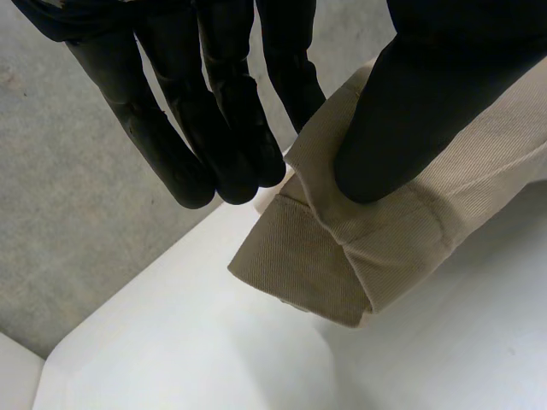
The surface at (24, 142) nearer to the lens than the surface at (272, 342)? (Y/N)
N
If you measured straight from the surface at (58, 351) to the surface at (184, 307) with a ruler, what would you get (inches)? Reply in plain English.
The distance is about 12.6 inches.
When you look at this picture and think about how far things are from the camera, which would you say is nearer, the surface at (26, 29) or the surface at (244, 366)? Reply in plain English.
The surface at (244, 366) is nearer.
How long would a straight line from the surface at (77, 209) to the surface at (244, 366) be (inches)? Reply in plain English.
It's about 18.6 inches.
what is distance of the surface at (77, 209) to the camera
Use inches. Reply in plain English.
About 24.8 inches.
What's the distance from my viewpoint to the surface at (58, 351) (inches)? Reply in plain English.
Looks like 24.4 inches.
What depth would a depth sensor at the camera report for the surface at (184, 307) (inches)? Reply in plain English.
The surface at (184, 307) sits about 19.5 inches away.
